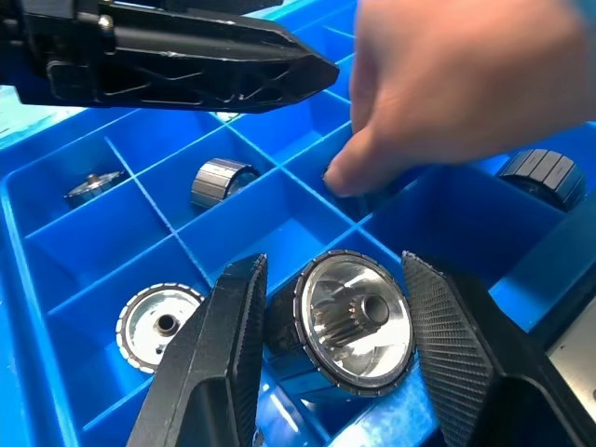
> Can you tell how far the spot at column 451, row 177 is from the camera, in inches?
6.3 inches
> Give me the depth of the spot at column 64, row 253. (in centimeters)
18.0 centimeters
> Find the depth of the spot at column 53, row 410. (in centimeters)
10.6 centimeters
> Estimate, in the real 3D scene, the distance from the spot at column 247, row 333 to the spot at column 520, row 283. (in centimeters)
7.7 centimeters
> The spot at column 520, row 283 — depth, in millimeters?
100 millimeters
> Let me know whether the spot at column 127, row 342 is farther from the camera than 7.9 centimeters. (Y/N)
Y
